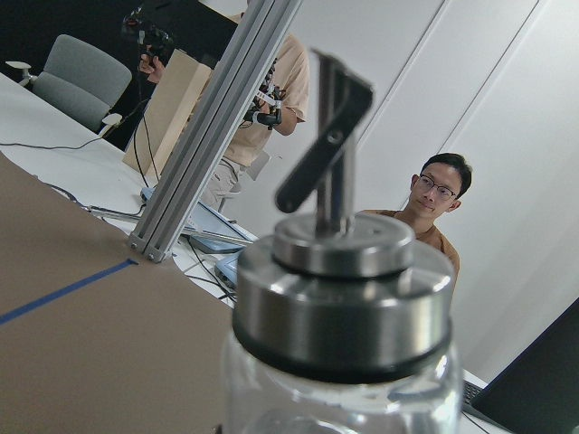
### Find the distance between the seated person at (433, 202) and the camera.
Around 1.52 m.

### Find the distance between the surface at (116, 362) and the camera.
Around 0.45 m.

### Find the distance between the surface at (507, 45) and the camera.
Around 2.25 m.

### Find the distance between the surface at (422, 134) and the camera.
Around 2.39 m.

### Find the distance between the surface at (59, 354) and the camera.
Around 0.42 m.

